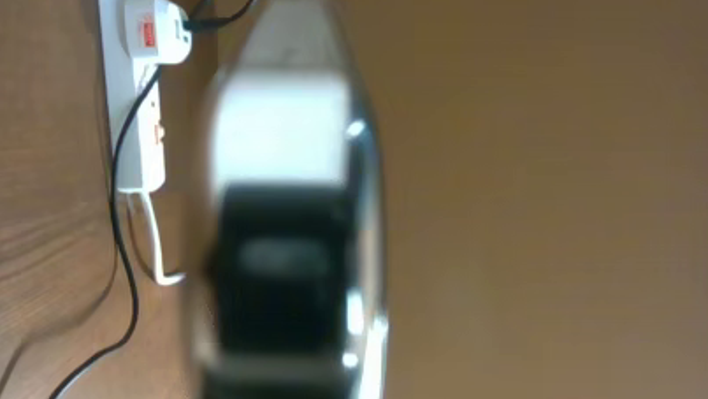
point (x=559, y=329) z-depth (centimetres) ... 85.7
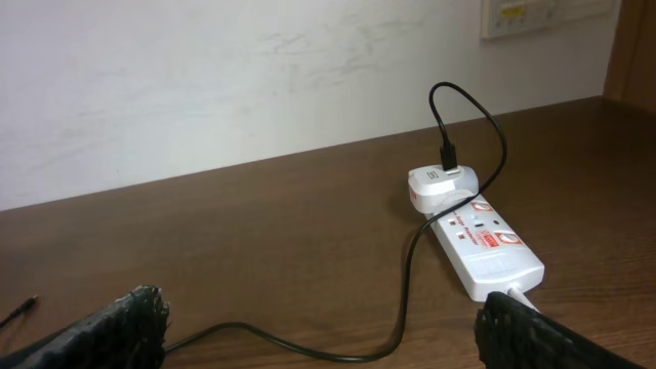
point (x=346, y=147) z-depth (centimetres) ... 61.4
